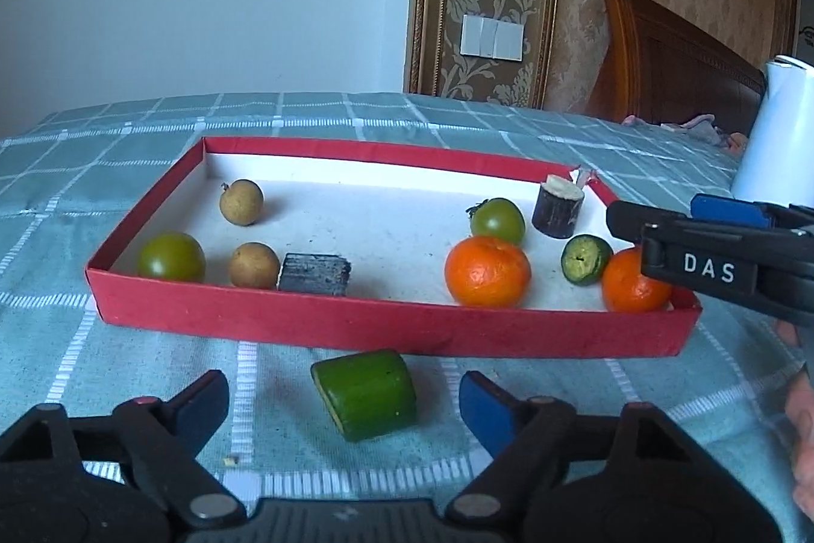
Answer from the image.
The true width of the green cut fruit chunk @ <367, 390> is 3.1cm.
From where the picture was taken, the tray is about 31.7cm away.
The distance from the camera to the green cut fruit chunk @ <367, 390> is 14.9cm.
